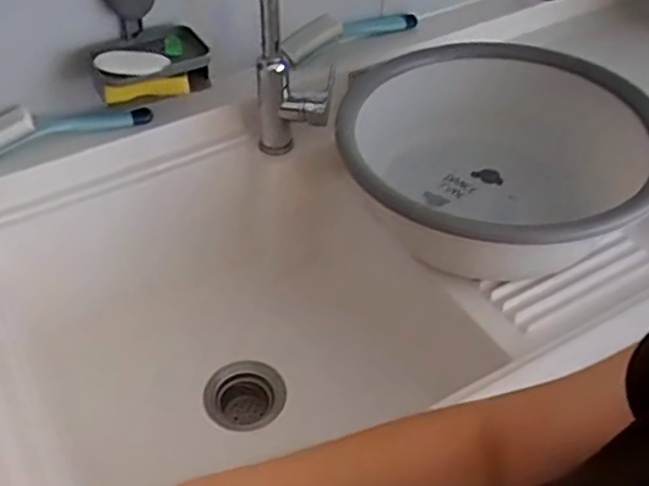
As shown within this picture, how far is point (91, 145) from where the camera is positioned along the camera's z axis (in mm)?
876

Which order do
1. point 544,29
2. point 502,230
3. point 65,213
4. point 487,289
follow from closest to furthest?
point 502,230 → point 487,289 → point 65,213 → point 544,29

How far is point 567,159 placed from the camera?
0.89 meters

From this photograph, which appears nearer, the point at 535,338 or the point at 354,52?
the point at 535,338

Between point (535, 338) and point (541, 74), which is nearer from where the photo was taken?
point (535, 338)

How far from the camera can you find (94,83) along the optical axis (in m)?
0.85

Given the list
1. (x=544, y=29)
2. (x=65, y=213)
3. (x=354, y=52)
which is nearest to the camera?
(x=65, y=213)

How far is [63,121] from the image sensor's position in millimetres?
877

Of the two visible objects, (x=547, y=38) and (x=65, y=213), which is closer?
(x=65, y=213)

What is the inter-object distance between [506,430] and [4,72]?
2.362 ft

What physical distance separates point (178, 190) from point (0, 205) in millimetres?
219

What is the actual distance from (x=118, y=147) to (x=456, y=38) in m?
0.51

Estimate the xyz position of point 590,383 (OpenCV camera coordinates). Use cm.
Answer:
(14.7, 7.8, 38.6)

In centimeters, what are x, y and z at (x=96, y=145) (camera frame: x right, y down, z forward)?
(-28.9, -12.4, 87.7)

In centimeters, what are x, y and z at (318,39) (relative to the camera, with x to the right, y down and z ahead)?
(-0.8, -27.4, 94.6)

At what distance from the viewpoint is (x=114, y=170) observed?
890 millimetres

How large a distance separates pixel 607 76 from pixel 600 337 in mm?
332

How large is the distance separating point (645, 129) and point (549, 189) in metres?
0.13

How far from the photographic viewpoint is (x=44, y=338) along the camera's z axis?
87.5 centimetres

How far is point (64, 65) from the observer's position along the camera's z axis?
838 millimetres

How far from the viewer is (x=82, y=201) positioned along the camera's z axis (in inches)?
35.00

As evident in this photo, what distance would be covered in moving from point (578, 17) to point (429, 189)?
0.43 m

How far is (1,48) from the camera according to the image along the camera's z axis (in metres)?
0.81
